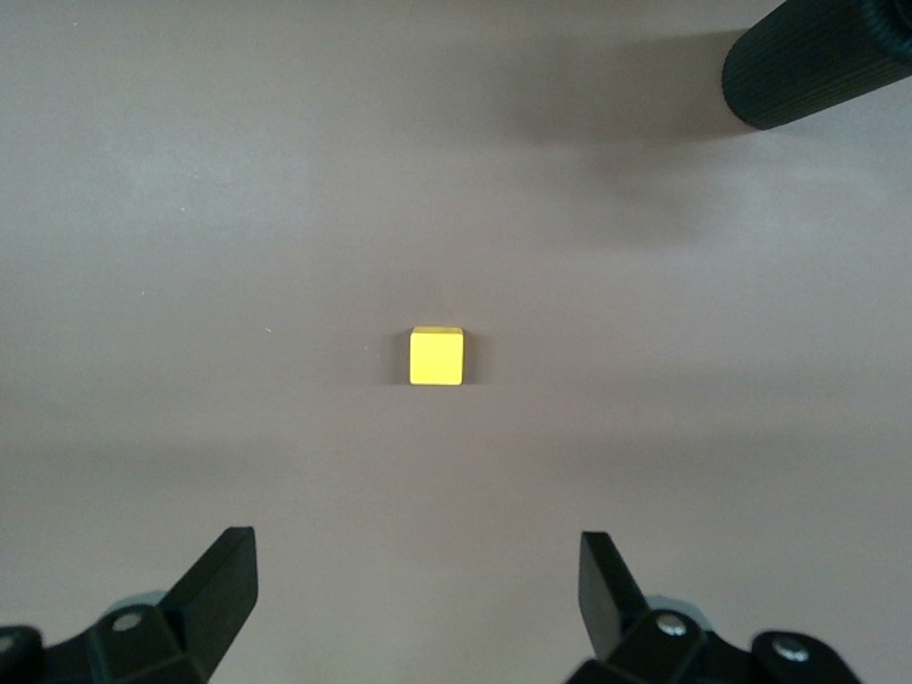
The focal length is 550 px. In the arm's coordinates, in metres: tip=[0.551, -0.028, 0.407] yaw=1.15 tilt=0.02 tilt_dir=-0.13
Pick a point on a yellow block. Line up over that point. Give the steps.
Yellow block: pixel (436, 356)
Spot straight below the gripper: (442, 356)
Error right in the image ≈ -0.005 m
Error up in the image ≈ 0.000 m
Image right, in the arm's axes = (cos(yaw), sin(yaw)) = (cos(1.15), sin(1.15)) = (0.408, 0.913)
Image up, in the arm's axes = (-sin(yaw), cos(yaw)) = (-0.913, 0.408)
Move = error right × image right + error up × image up = -0.005 × (0.408, 0.913) + 0.000 × (-0.913, 0.408) = (-0.002, -0.005) m
Goal = tip + move = (0.551, -0.028) + (-0.002, -0.005) = (0.549, -0.033) m
Distance to move = √((-0.002)² + (-0.005)²) = 0.005 m
Already lined up (within 0.02 m)? 0.005 < 0.02, so yes
